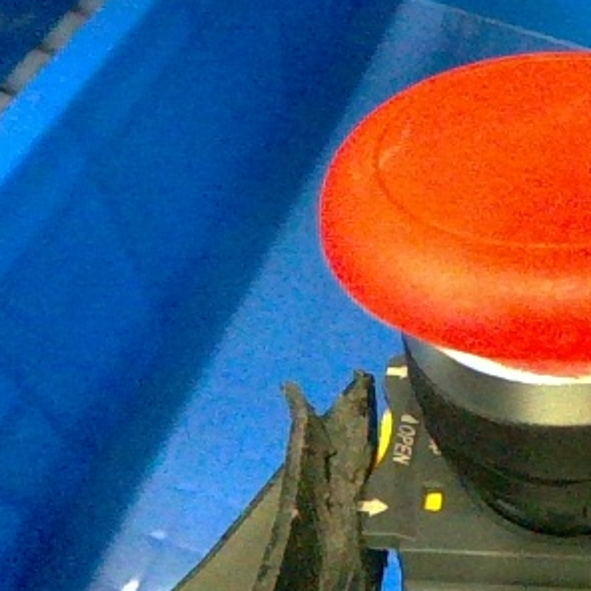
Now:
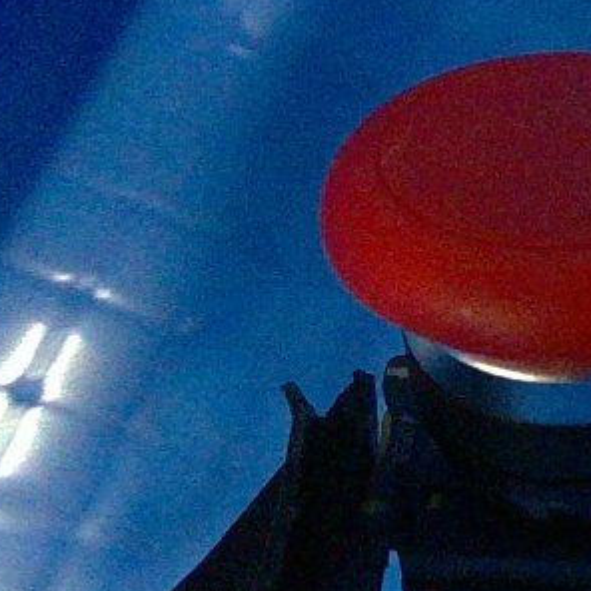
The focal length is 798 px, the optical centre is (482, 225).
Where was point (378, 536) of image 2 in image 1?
on the gripper
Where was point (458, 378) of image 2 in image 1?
on the gripper
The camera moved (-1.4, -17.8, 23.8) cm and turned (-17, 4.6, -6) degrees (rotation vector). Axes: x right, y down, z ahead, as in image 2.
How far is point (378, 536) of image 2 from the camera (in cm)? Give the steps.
In image 1: it moves with the camera, so can't triangulate
Depth ~ 7.4 cm
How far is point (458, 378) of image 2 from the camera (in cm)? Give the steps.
In image 1: it moves with the camera, so can't triangulate
Depth ~ 7.1 cm
